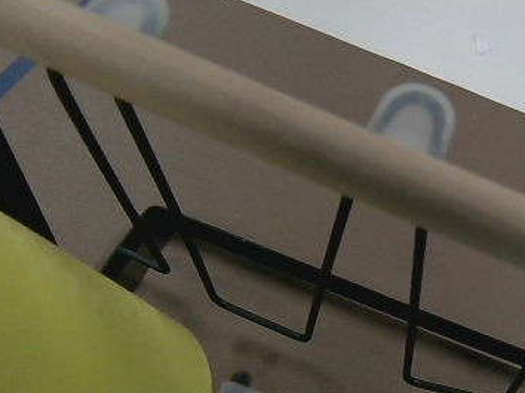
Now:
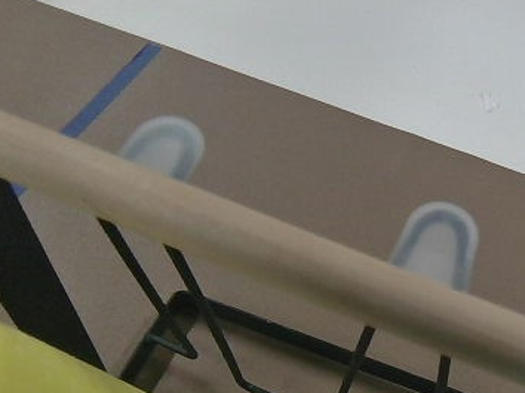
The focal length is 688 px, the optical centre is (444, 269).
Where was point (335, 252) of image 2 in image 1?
[299, 109]
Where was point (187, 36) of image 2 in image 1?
out of view
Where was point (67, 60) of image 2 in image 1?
out of view
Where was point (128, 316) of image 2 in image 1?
[101, 232]
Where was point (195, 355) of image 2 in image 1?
[167, 269]
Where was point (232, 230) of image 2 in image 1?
[189, 81]
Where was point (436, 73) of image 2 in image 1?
[429, 13]
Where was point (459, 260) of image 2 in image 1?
[434, 142]
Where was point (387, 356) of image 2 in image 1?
[366, 282]
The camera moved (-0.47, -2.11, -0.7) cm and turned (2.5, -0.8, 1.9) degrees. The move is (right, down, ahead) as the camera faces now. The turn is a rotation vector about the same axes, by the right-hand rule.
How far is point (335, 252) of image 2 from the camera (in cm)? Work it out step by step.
In image 1: (299, 109)
Lens distortion: small
With the camera's turn undone = (299, 109) rotated by (-2.5, 0.8, -1.9) degrees = (306, 145)
Disparity in y = 145 - 252 = -107 px
Pixels from centre = 145 - 269 = -124 px
Depth = (focal length × move down - pixels from centre × move ahead) / disparity = (688 × (-2.11) - (-124) × (-0.7)) / (-107) = (-1451.68 - 86.8) / (-107) = -1538.48 / (-107) = 14.4 cm
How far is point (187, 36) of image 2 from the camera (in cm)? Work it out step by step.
In image 1: out of view, so can't triangulate
Depth by eye ≈ 58.8 cm
